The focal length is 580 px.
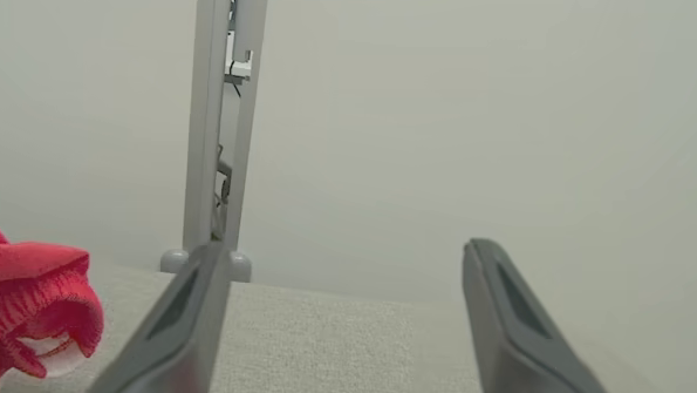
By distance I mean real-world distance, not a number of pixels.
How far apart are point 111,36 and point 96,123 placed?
0.102 meters

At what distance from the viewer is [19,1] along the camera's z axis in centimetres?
61.5

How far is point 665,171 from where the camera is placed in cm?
74.7

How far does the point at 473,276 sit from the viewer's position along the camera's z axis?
0.097 meters

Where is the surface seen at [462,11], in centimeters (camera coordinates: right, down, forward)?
(12.8, -21.0, 66.2)

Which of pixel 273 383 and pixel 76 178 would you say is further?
pixel 76 178

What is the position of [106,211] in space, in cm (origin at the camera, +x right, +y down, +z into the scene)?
(-30.0, 1.9, 70.7)

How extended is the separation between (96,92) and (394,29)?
34.7cm

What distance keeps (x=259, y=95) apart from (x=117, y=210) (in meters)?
0.227

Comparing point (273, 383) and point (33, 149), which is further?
point (33, 149)

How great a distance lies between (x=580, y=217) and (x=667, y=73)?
0.666 feet

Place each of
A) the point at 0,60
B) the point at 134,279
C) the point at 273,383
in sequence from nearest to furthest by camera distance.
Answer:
the point at 273,383 → the point at 134,279 → the point at 0,60

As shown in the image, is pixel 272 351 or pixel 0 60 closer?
pixel 272 351

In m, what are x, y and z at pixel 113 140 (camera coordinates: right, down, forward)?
(-0.278, -0.066, 0.677)

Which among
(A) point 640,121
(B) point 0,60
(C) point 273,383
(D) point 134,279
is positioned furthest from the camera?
(A) point 640,121

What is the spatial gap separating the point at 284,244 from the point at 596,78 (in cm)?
43.8

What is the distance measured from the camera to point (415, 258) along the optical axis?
772 millimetres

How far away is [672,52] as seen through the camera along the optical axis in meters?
0.693

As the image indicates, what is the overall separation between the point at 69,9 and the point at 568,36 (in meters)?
0.562

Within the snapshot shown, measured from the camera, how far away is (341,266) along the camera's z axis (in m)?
0.772

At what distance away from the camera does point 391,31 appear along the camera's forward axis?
0.666 meters

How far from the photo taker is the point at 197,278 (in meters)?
0.092

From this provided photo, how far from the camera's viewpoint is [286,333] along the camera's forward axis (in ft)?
1.267
